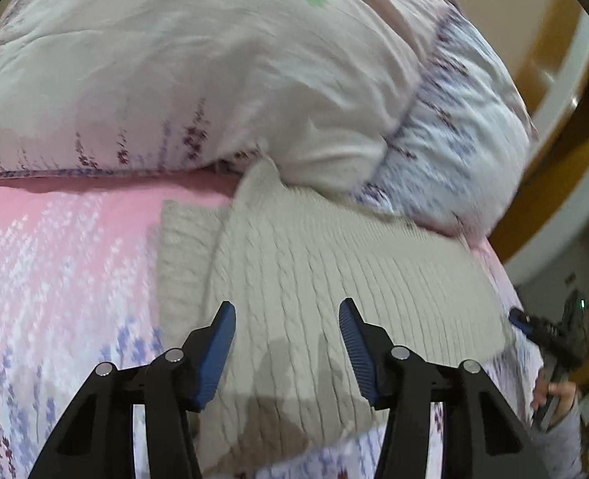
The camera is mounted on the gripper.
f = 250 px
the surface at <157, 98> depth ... 14.4 cm.
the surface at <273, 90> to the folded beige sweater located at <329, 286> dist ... 16.4 cm.
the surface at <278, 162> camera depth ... 23.1 cm.
